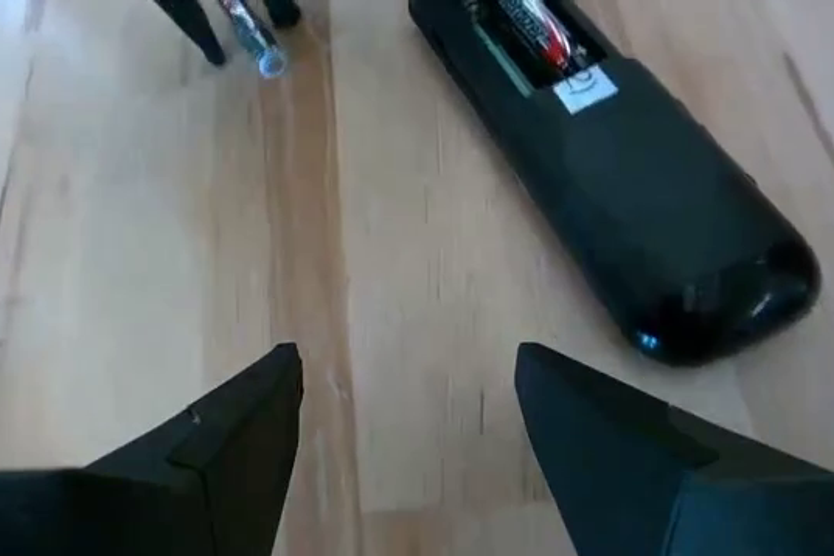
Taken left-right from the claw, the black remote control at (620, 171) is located 4.7 centimetres right.
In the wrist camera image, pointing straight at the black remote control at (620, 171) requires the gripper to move up.
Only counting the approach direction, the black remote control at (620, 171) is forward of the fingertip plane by 2.0 centimetres.
